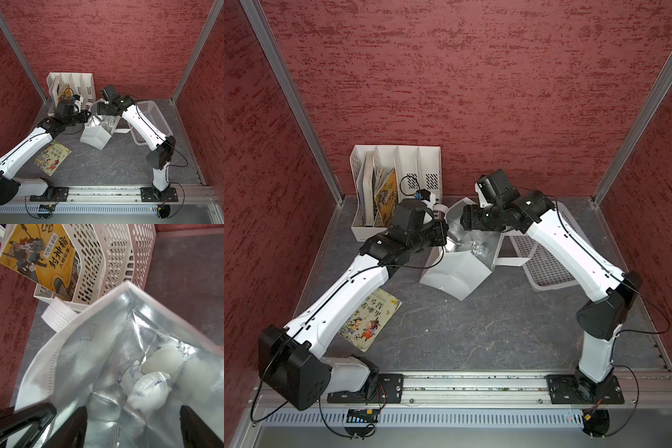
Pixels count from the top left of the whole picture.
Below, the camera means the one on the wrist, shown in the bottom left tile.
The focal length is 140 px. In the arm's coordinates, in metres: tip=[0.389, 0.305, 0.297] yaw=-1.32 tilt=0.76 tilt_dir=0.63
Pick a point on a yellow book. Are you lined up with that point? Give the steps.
Yellow book: at (34, 254)
Spot straight below the gripper: (168, 383)
Offset right in the picture ≈ -0.249 m
Offset up in the picture ≈ 0.258 m
Picture right, in the arm's axes = (cos(yaw), sin(yaw)) = (cos(-1.32), sin(-1.32)) = (0.248, -0.969)
Picture up, in the arm's axes = (-sin(yaw), cos(yaw)) = (0.969, 0.248)
Move = offset right × picture right + offset up × picture up = -0.249 × (0.248, -0.969) + 0.258 × (0.969, 0.248) = (0.188, 0.305) m
Target = tip + move = (0.389, 0.305) + (0.188, 0.305) = (0.577, 0.610) m
Distance to move = √(0.188² + 0.305²) = 0.358 m
Lined up (within 0.02 m)? 0.358 ≥ 0.02, so no
